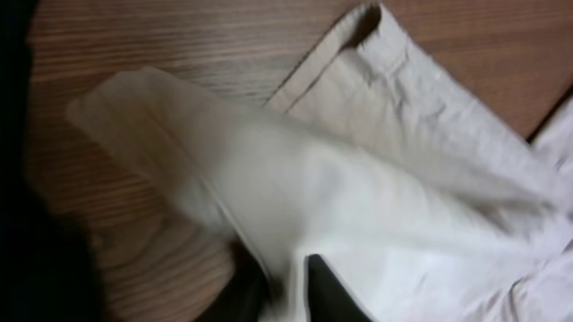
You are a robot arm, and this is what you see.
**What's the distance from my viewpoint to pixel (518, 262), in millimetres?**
268 millimetres

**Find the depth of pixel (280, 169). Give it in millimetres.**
187 millimetres

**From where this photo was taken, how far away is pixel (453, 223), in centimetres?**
22.9 centimetres

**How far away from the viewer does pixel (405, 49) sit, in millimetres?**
205 millimetres

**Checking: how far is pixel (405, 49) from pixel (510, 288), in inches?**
10.1 inches

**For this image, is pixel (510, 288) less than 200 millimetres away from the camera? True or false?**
false

